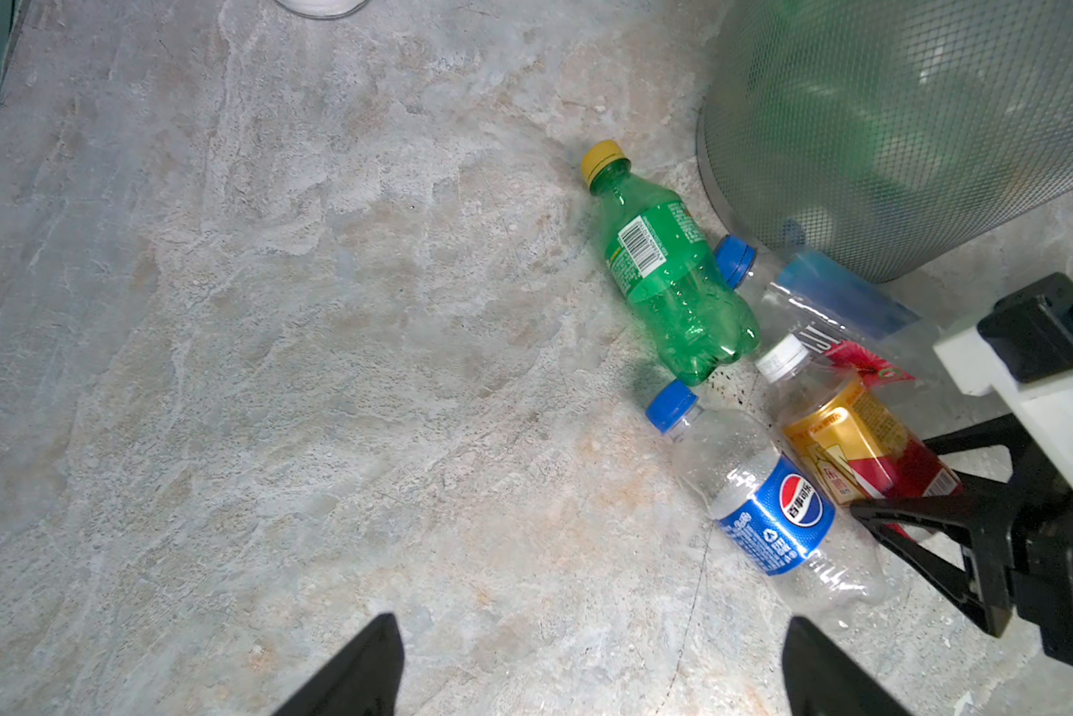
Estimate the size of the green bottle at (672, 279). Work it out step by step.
Actual size: about 15.7 cm
Edges: (592, 148), (723, 363)
Apparent size = sqrt((723 - 592)^2 + (363 - 148)^2) = 252 px
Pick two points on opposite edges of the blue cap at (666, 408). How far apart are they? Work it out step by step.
Actual size: about 3.0 cm
Edges: (652, 423), (688, 387)
Apparent size = sqrt((688 - 652)^2 + (423 - 387)^2) = 51 px
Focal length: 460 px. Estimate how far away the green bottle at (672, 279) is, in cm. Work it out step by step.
Depth = focal length * actual size / apparent size = 460 * 15.7 / 252 = 28.7 cm
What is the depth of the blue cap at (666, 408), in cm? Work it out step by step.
Depth = focal length * actual size / apparent size = 460 * 3.0 / 51 = 27.1 cm
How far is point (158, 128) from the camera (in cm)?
29.7
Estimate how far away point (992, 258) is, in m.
0.388
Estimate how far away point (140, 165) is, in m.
0.290
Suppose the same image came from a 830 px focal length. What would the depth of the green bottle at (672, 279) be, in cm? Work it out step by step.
Depth = focal length * actual size / apparent size = 830 * 15.7 / 252 = 51.7 cm
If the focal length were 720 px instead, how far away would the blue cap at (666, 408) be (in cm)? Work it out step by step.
Depth = focal length * actual size / apparent size = 720 * 3.0 / 51 = 42.4 cm
